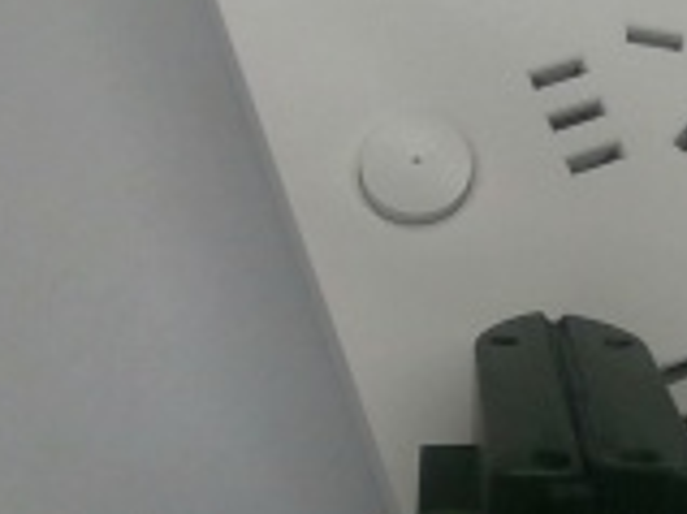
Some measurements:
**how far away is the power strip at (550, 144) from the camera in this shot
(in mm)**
~117 millimeters

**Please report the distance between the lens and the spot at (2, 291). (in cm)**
~14.9 centimeters

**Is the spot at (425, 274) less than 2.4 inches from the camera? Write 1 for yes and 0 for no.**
0

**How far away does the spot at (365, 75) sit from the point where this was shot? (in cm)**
~12.2 centimeters

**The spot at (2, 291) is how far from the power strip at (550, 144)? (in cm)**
~8.6 centimeters

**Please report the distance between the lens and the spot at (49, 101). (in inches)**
~6.2 inches

